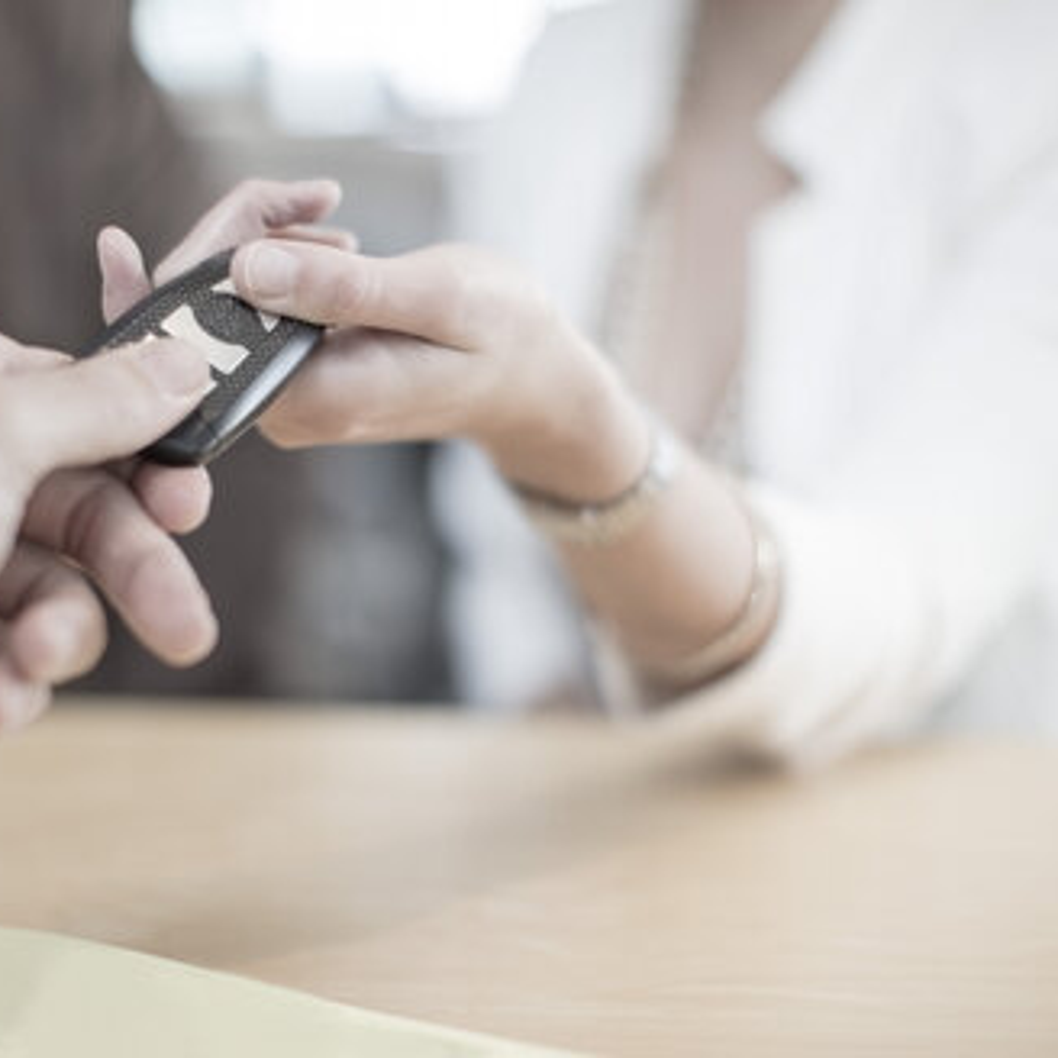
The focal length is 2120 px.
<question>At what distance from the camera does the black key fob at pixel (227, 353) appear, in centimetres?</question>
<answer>~58.1 cm.</answer>
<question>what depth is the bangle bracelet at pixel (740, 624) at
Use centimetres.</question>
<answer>~78.6 cm.</answer>
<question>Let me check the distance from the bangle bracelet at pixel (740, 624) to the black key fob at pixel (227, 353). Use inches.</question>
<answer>~11.1 in.</answer>
